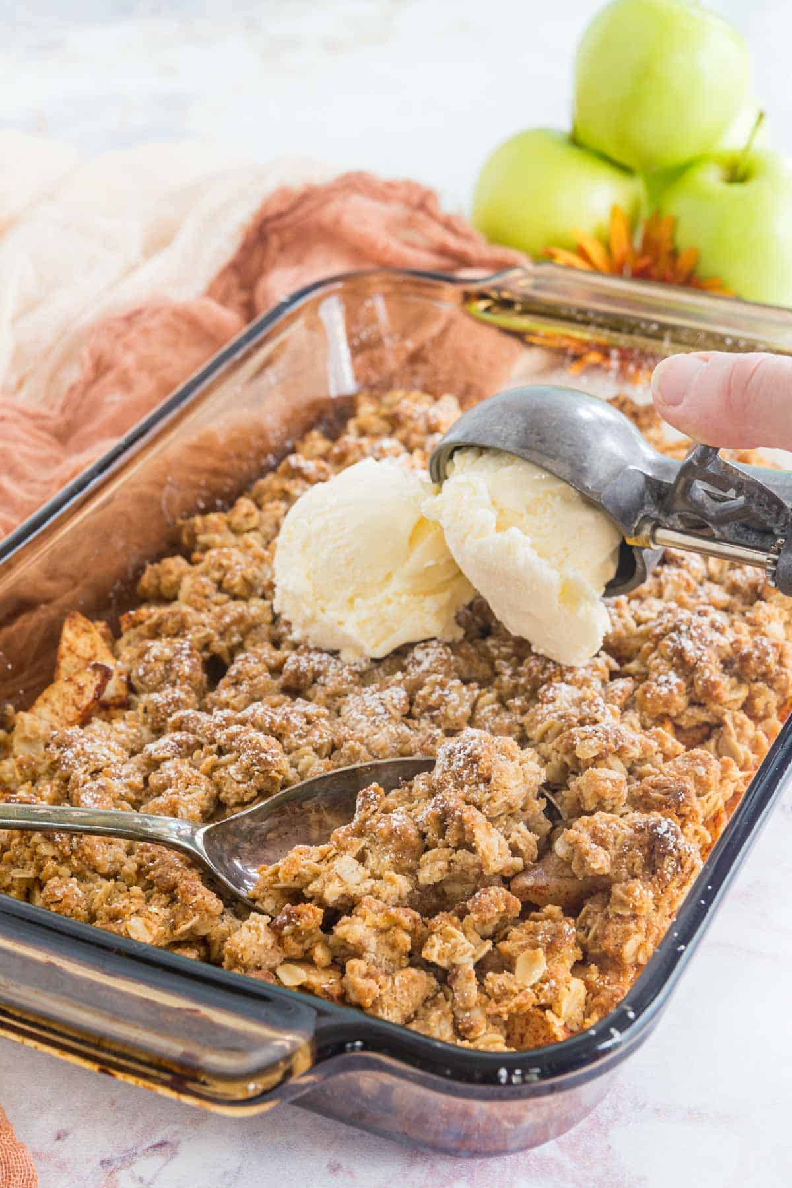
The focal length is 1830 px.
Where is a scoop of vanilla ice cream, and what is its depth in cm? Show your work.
Position in the image: (530, 549)
Endpoints: (459, 451), (598, 647)
Size in pixels = √((598 - 459)² + (647 - 451)²) = 240 px
Physical size ≈ 6.7 cm
Depth = focal length · physical size / size in pixels = 1830 · 6.7 / 240 = 51.1 cm
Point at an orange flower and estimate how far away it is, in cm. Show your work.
Position in the image: (638, 257)
Endpoints: (545, 249), (732, 295)
Size in pixels = √((732 - 545)² + (295 - 249)²) = 193 px
Physical size ≈ 7.1 cm
Depth = focal length · physical size / size in pixels = 1830 · 7.1 / 193 = 67.3 cm
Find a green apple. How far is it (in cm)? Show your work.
Position in the image: (550, 193)
Endpoints: (472, 196), (643, 188)
Size in pixels = √((643 - 472)² + (196 - 188)²) = 171 px
Physical size ≈ 6.4 cm
Depth = focal length · physical size / size in pixels = 1830 · 6.4 / 171 = 68.5 cm
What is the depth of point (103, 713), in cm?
51.9
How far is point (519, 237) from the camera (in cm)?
69.1
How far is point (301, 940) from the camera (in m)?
0.449
